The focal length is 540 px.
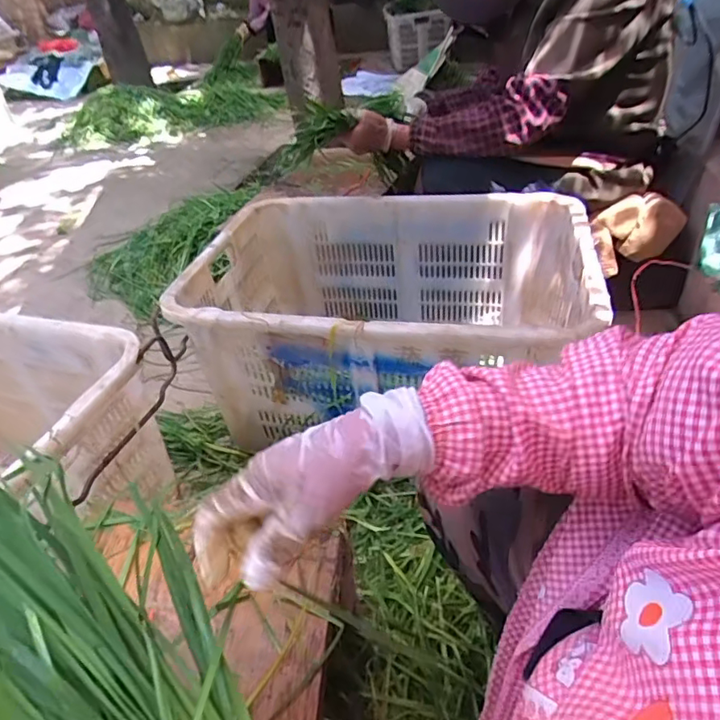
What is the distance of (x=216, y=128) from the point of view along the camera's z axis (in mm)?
2486

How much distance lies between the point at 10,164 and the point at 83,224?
818 mm

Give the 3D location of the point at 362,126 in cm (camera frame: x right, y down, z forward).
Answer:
(0.4, -43.8, 101.6)

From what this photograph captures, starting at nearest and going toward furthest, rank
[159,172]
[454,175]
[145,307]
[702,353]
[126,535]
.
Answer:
1. [702,353]
2. [126,535]
3. [454,175]
4. [145,307]
5. [159,172]

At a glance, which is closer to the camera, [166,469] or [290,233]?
[166,469]

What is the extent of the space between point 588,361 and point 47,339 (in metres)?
0.801

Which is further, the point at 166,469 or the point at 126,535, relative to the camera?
the point at 166,469

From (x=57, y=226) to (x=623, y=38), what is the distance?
1800 millimetres

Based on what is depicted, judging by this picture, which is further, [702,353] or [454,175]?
[454,175]

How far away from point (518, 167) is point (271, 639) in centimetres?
93.3

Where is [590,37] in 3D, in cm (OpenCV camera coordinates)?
(39.8, -55.6, 93.6)

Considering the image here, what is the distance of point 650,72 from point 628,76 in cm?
5.2

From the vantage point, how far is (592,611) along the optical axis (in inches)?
15.73

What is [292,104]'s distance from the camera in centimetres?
194.9

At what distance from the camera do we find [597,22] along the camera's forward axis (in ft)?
3.006

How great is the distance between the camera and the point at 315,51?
177.0 centimetres

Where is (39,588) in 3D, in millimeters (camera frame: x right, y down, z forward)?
(-181, 129, 307)

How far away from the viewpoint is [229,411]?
94.8cm

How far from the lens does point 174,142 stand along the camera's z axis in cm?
246.6

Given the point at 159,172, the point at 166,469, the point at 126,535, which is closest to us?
the point at 126,535

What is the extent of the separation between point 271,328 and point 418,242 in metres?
0.429

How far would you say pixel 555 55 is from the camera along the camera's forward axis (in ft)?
3.265

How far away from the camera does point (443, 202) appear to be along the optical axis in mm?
1024
